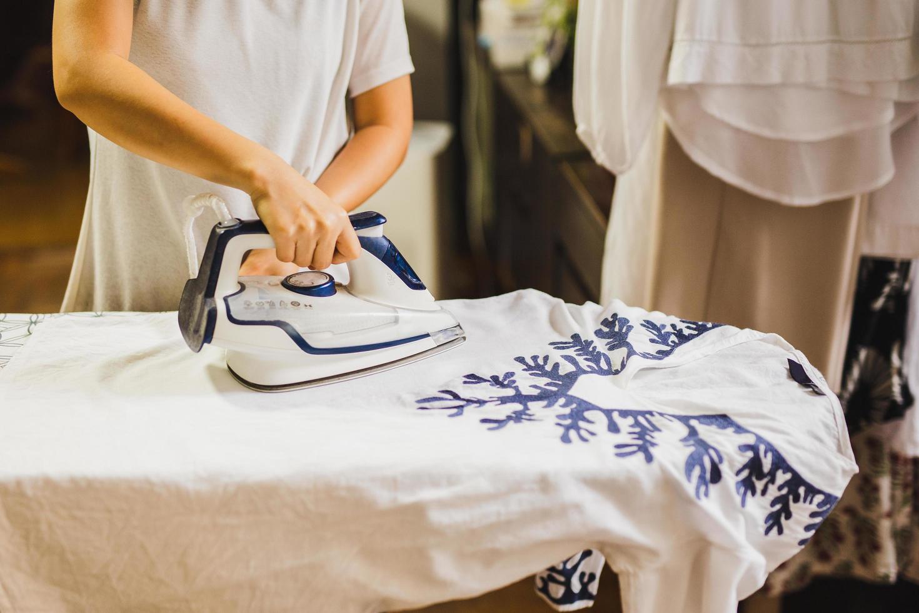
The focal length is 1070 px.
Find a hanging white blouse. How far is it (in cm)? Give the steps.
Pixel: (781, 156)
Opposite edges: (669, 126), (889, 177)
Size in pixels = √((889 - 669)² + (177 - 126)²) = 226 px
True size ≈ 28.0 cm
Distance from the camera = focal length × true size / size in pixels = 1070 × 28.0 / 226 = 132.6 cm
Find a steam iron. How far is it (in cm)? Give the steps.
Pixel: (308, 309)
Opposite edges: (184, 291), (462, 332)
Size in pixels = √((462 - 184)² + (332 - 291)²) = 281 px
True size ≈ 28.9 cm
Distance from the camera = focal length × true size / size in pixels = 1070 × 28.9 / 281 = 110.0 cm
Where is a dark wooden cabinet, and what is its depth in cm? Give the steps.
Pixel: (544, 193)
Opposite edges: (522, 72), (562, 298)
Size in pixels = √((562 - 522)² + (298 - 72)²) = 230 px
True size ≈ 46.8 cm
Distance from the camera = focal length × true size / size in pixels = 1070 × 46.8 / 230 = 217.7 cm
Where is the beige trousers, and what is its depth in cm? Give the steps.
Pixel: (731, 254)
Opposite edges: (614, 206), (851, 303)
Size in pixels = √((851 - 614)² + (303 - 206)²) = 256 px
True size ≈ 33.7 cm
Distance from the camera = focal length × true size / size in pixels = 1070 × 33.7 / 256 = 140.9 cm
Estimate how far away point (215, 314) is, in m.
1.053
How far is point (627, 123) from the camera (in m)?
1.349
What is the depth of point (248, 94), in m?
1.213
